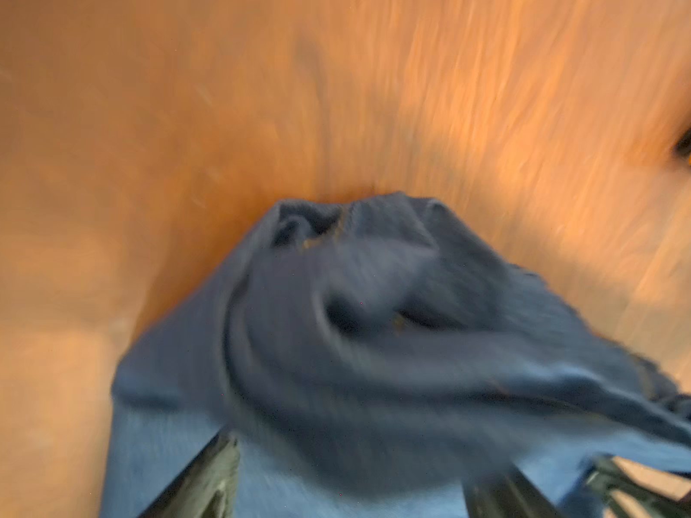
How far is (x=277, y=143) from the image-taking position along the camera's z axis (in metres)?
0.102

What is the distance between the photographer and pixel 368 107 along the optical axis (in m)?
0.109

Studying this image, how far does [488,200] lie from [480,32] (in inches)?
2.53

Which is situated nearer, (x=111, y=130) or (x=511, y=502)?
(x=511, y=502)

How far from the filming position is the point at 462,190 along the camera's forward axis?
13.4cm

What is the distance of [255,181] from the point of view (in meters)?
0.103

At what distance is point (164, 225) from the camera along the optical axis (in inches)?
3.83

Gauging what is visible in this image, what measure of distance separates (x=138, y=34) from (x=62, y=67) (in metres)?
0.021

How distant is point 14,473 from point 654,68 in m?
0.330

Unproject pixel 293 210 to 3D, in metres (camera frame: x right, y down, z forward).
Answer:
(-0.019, -0.017, 0.107)

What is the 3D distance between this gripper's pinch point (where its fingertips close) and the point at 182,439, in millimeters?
69

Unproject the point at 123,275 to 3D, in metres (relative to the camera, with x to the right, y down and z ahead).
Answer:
(-0.074, 0.005, 0.097)

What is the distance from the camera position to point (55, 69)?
7.9 cm

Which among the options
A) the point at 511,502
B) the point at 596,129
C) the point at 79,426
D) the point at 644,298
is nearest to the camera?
the point at 511,502

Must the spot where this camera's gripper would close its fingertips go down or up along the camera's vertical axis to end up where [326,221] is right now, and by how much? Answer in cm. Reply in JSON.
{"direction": "up", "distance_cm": 6.7}

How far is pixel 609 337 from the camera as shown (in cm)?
22.1

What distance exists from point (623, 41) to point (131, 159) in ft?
0.714

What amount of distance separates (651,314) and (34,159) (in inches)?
14.75

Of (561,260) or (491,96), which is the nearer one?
(491,96)

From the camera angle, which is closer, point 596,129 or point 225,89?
point 225,89

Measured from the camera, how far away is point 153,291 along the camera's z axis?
0.333 ft

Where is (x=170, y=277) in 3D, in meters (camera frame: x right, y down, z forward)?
(-0.061, 0.006, 0.102)

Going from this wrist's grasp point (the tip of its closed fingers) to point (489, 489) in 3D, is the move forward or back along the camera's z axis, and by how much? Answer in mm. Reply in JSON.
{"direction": "back", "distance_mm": 25}

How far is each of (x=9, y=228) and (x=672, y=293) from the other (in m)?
0.397

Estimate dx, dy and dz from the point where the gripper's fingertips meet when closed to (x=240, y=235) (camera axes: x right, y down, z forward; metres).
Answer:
(-0.039, -0.062, 0.013)

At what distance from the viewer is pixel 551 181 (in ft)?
0.497

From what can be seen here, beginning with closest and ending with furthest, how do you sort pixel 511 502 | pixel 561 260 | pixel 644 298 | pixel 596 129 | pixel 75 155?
1. pixel 511 502
2. pixel 75 155
3. pixel 596 129
4. pixel 561 260
5. pixel 644 298
